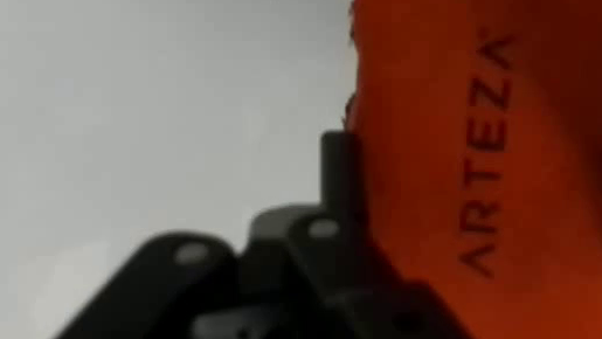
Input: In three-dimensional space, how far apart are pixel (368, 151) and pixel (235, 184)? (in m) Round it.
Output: approximately 0.24 meters
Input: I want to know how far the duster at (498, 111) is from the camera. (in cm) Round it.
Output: approximately 16 centimeters
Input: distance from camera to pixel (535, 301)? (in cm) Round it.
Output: approximately 16 centimeters
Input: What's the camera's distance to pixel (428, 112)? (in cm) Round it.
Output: approximately 16 centimeters
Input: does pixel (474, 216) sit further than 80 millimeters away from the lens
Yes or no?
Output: yes
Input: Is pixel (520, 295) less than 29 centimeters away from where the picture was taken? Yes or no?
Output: yes
